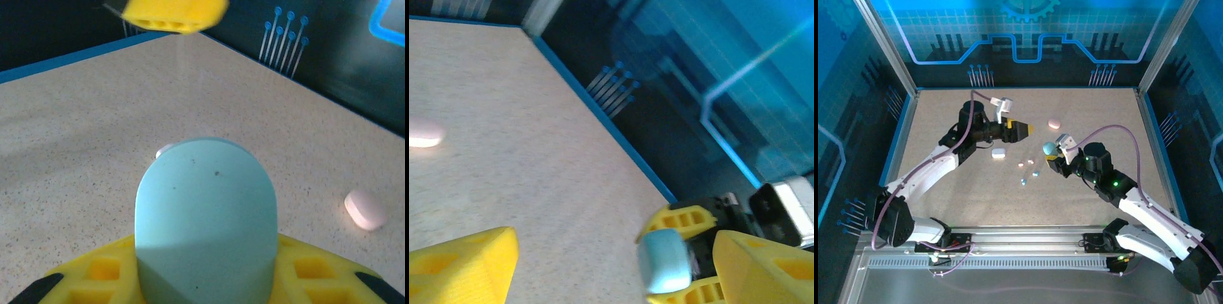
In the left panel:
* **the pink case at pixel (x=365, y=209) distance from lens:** 34.2 cm
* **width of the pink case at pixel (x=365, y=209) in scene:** 4.7 cm
